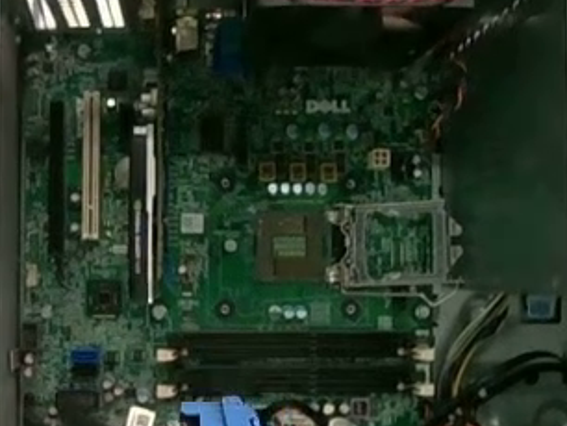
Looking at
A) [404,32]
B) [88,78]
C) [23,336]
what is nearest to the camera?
[404,32]

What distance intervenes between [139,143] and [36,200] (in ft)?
0.316

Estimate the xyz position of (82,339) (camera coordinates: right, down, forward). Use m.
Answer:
(-0.118, 0.074, 0.417)

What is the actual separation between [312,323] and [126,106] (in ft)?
0.552

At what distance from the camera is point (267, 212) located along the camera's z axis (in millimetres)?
438

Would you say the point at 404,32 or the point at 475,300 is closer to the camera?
the point at 404,32

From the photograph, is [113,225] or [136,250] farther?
[113,225]

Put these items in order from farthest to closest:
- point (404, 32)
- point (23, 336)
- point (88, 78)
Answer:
1. point (88, 78)
2. point (23, 336)
3. point (404, 32)

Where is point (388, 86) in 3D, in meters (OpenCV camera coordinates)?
(0.061, -0.076, 0.457)

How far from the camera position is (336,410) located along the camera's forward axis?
428 millimetres

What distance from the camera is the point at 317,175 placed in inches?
17.52

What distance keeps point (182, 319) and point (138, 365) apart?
3.8 centimetres

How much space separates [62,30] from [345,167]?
0.186m

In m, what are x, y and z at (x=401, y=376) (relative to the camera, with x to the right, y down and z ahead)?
(0.068, 0.096, 0.436)

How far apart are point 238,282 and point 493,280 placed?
141mm

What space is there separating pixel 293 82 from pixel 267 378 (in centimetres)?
17.6

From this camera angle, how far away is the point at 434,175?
458 millimetres

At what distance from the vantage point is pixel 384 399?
440 mm

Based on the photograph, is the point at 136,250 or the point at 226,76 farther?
the point at 226,76

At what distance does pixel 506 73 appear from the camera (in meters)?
0.378

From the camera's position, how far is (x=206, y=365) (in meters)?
0.422

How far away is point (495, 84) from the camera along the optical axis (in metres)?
0.389

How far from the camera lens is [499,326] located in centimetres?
46.1
